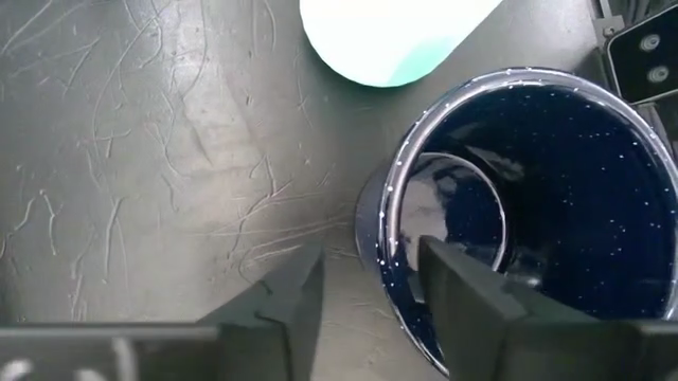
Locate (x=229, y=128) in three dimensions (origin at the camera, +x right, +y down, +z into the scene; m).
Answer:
(-0.061, -0.036, 0.187)

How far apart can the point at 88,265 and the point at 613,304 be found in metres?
0.235

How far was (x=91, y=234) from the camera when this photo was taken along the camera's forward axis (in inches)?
6.84

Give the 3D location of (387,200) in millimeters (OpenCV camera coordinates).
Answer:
(14, 2, 106)

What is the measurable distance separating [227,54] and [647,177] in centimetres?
19.7

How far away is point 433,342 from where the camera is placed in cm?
9.7

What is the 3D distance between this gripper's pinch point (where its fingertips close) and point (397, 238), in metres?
0.010

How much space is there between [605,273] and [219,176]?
18.2 cm

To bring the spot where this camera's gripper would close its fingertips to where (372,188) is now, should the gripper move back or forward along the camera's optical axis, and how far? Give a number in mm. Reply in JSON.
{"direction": "forward", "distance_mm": 81}

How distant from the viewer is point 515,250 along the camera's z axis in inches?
7.47

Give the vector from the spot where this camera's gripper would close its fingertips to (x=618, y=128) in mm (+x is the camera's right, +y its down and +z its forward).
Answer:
(84, -41, 6)

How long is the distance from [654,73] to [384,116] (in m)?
0.148

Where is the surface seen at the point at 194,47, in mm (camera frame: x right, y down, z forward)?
(-81, -80, 187)

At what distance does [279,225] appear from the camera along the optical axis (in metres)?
0.188

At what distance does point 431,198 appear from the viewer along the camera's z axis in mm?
198

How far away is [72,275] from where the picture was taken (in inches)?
6.74

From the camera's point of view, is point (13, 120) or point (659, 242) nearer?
point (659, 242)

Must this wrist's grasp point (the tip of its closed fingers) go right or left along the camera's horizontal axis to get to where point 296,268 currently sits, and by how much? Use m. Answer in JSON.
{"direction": "left", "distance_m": 0.021}

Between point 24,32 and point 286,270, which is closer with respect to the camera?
point 286,270

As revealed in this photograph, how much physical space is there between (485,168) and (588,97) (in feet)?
0.268

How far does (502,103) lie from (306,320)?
0.101 m

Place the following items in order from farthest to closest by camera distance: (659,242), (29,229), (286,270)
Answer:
(29,229)
(659,242)
(286,270)

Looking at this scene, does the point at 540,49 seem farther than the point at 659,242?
Yes

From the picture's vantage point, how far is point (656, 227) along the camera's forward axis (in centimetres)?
11.7

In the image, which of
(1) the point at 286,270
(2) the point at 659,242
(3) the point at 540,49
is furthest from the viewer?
(3) the point at 540,49

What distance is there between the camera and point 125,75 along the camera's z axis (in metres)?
0.180

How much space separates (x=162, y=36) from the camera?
0.605 feet
